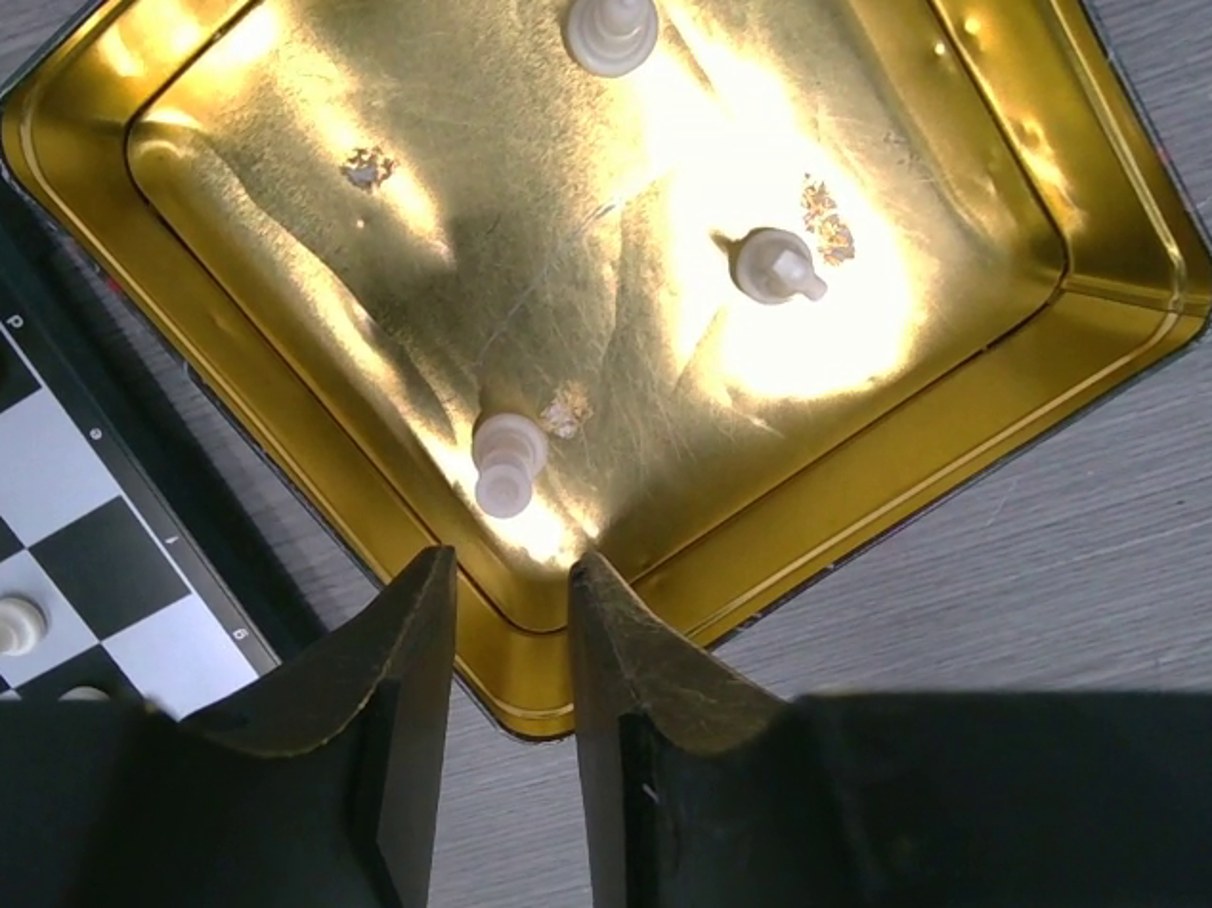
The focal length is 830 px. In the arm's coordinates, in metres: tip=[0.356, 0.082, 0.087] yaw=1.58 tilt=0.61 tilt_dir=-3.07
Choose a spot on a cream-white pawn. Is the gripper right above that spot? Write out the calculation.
Cream-white pawn: at (12, 620)
Where the gripper would land: (515, 513)
Offset right in the picture: about -0.134 m
Offset up in the picture: about -0.038 m
Picture right, in the arm's axes = (cos(yaw), sin(yaw)) = (cos(1.58), sin(1.58)) = (-0.009, 1.000)
Picture up, in the arm's axes = (-sin(yaw), cos(yaw)) = (-1.000, -0.009)
Move = offset right * picture right + offset up * picture up = -0.134 * (-0.009, 1.000) + (-0.038) * (-1.000, -0.009) = (0.039, -0.134) m
New position = tip + move = (0.356, 0.082) + (0.039, -0.134) = (0.395, -0.052) m
Length of the move = sqrt(0.039^2 + (-0.134)^2) = 0.140 m
Lined up (within 0.02 m)? 0.140 >= 0.02, so no
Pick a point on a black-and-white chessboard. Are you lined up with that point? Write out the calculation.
Black-and-white chessboard: at (35, 463)
Where the gripper would land: (515, 513)
Offset right in the picture: about -0.123 m
Offset up in the picture: about 0.004 m
Picture right, in the arm's axes = (cos(yaw), sin(yaw)) = (cos(1.58), sin(1.58)) = (-0.009, 1.000)
Picture up, in the arm's axes = (-sin(yaw), cos(yaw)) = (-1.000, -0.009)
Move = offset right * picture right + offset up * picture up = -0.123 * (-0.009, 1.000) + 0.004 * (-1.000, -0.009) = (-0.003, -0.123) m
New position = tip + move = (0.356, 0.082) + (-0.003, -0.123) = (0.353, -0.041) m
Length of the move = sqrt((-0.003)^2 + (-0.123)^2) = 0.123 m
Lined up (within 0.02 m)? 0.123 >= 0.02, so no
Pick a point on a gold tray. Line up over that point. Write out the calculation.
Gold tray: at (411, 220)
Where the gripper would land: (515, 513)
Offset right in the picture: about -0.026 m
Offset up in the picture: about 0.062 m
Picture right, in the arm's axes = (cos(yaw), sin(yaw)) = (cos(1.58), sin(1.58)) = (-0.009, 1.000)
Picture up, in the arm's axes = (-sin(yaw), cos(yaw)) = (-1.000, -0.009)
Move = offset right * picture right + offset up * picture up = -0.026 * (-0.009, 1.000) + 0.062 * (-1.000, -0.009) = (-0.062, -0.027) m
New position = tip + move = (0.356, 0.082) + (-0.062, -0.027) = (0.294, 0.055) m
Length of the move = sqrt((-0.062)^2 + (-0.027)^2) = 0.068 m
Lined up already (within 0.02 m)? 0.068 >= 0.02, so no
